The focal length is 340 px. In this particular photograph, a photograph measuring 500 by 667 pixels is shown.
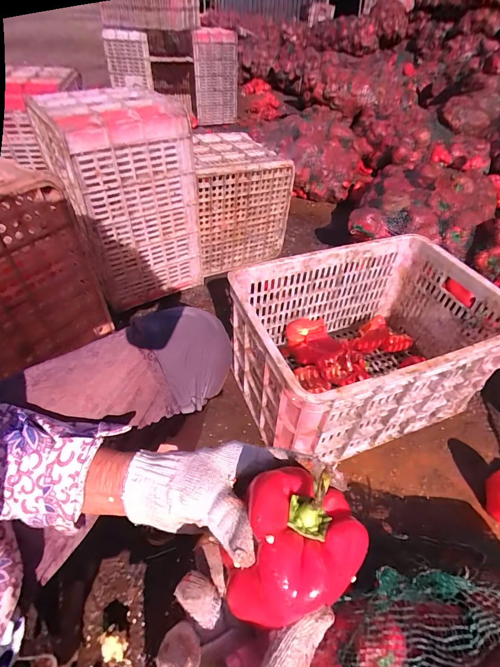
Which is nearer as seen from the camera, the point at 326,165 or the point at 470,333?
the point at 470,333

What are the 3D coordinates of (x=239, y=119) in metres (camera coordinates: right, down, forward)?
(-0.065, -1.339, 2.159)

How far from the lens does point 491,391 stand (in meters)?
0.901

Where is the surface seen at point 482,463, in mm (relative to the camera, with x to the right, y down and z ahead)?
(501, 279, 743)

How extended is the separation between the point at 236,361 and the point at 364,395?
37.9cm

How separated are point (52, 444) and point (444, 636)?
1.586 feet

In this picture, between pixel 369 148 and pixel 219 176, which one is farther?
pixel 369 148

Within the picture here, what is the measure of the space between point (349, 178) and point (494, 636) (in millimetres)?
1448

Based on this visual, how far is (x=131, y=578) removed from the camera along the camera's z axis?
0.580 meters

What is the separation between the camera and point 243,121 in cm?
216.8

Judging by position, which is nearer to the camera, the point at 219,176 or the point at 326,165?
the point at 219,176

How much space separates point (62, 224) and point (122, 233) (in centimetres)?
31.4

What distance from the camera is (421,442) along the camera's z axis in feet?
2.534

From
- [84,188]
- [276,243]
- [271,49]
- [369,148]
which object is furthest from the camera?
[271,49]

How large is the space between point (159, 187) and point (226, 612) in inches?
32.26

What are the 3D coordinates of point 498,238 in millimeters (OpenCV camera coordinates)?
(716, -273, 993)

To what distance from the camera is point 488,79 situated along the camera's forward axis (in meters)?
1.654

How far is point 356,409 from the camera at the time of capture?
0.586 m

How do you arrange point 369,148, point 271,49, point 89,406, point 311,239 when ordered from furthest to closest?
point 271,49, point 369,148, point 311,239, point 89,406

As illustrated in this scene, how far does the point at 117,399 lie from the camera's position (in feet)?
1.130

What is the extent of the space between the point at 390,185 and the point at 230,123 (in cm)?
143.9

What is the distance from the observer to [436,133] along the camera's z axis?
5.325ft

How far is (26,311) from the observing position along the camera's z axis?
1.849ft
